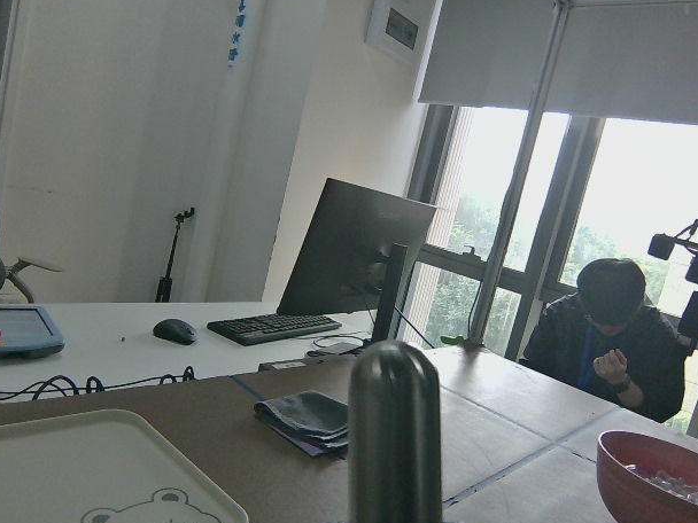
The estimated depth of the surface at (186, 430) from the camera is 67.0 cm.
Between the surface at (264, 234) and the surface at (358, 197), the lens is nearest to the surface at (358, 197).
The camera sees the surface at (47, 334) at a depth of 105.9 cm.
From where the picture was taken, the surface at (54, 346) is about 102.5 cm away.
